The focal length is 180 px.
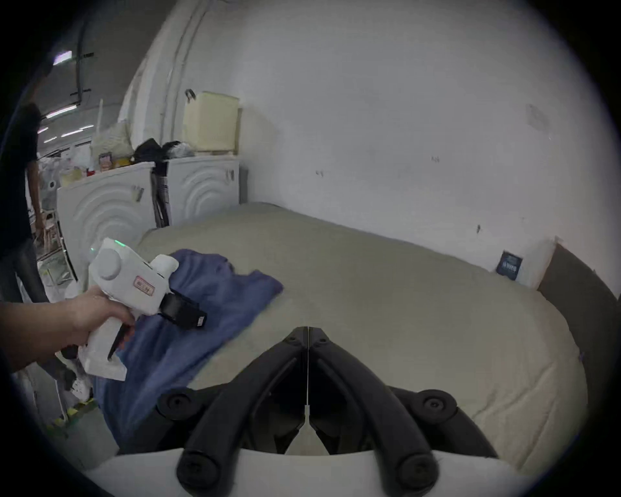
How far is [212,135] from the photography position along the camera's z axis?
1.031 metres

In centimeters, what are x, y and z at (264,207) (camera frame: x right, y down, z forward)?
(-31.0, -28.0, 118.8)

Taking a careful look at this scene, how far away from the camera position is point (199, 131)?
0.930 m

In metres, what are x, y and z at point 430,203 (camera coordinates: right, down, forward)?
(0.625, -0.241, 0.813)

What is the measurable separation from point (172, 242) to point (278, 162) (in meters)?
0.883

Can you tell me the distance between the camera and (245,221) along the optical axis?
88.2 centimetres

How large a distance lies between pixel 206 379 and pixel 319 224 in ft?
2.839

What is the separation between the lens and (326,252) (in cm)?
66.6

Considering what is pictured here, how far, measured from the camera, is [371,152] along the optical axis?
88.0 centimetres

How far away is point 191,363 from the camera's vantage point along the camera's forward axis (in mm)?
224

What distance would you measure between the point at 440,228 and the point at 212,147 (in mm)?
1553

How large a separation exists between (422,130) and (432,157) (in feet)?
0.493

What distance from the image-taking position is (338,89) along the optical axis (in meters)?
0.813

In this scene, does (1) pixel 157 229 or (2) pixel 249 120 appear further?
(2) pixel 249 120

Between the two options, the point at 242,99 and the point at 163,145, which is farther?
the point at 242,99

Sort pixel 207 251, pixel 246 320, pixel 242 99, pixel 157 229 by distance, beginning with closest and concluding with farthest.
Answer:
pixel 246 320
pixel 207 251
pixel 157 229
pixel 242 99

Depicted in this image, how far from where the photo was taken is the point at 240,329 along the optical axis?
0.316m

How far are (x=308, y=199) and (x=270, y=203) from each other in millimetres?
324

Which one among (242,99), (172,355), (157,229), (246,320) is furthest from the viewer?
(242,99)

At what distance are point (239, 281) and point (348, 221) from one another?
80.4cm

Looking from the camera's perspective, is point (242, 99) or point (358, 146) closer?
point (358, 146)

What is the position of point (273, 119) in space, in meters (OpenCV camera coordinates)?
(-0.261, -0.919, 1.078)

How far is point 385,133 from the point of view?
80.6cm
